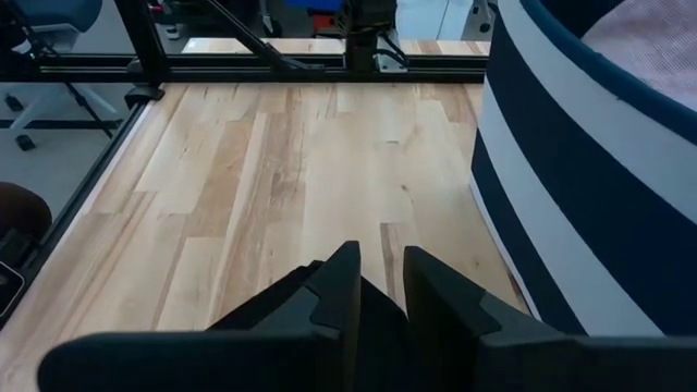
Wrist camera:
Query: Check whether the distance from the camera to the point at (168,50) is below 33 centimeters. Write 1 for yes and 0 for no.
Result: 0
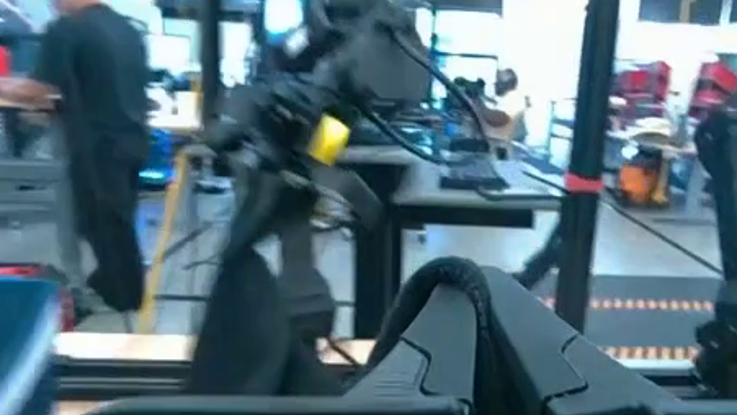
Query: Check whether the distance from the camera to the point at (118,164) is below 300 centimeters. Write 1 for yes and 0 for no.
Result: 1
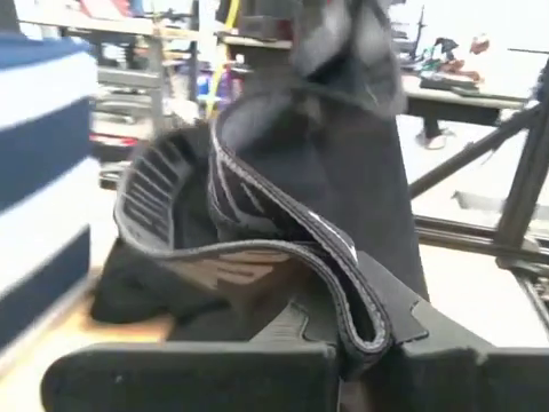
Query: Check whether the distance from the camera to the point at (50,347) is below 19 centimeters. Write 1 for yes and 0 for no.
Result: 0
